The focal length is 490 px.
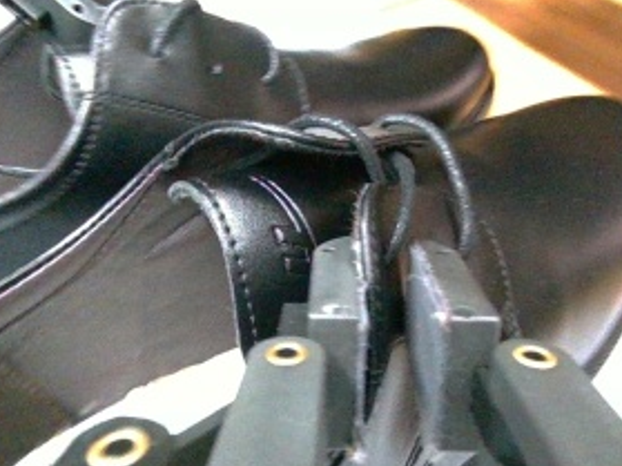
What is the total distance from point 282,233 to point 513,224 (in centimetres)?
7.4

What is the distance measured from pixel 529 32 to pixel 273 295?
11.86 inches

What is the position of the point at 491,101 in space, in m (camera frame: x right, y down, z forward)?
(0.093, -0.068, 0.246)

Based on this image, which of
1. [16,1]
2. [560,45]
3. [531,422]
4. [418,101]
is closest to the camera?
[531,422]

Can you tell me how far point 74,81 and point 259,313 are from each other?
10.5 centimetres

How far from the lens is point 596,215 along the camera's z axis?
0.159 m

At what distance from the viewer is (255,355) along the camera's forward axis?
0.224 feet

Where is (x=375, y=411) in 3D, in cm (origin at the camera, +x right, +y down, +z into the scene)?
(1.1, 3.1, 8.3)

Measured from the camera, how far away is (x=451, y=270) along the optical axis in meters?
0.085

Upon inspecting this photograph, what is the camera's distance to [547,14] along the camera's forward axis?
12.71 inches

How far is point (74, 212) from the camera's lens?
0.460ft

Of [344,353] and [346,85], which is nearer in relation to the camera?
[344,353]

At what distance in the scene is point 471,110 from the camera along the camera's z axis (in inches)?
8.96

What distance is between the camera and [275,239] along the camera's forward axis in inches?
3.68

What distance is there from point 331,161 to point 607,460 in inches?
3.02

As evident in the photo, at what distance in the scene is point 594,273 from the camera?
151mm

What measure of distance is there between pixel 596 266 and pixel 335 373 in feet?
0.390

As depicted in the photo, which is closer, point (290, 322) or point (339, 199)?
point (290, 322)

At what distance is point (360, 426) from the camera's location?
0.077m

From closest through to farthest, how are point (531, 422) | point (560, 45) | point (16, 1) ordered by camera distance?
point (531, 422) < point (16, 1) < point (560, 45)

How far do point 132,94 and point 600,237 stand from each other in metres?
0.152

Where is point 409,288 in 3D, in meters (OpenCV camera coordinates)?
(0.018, 0.010, 0.088)
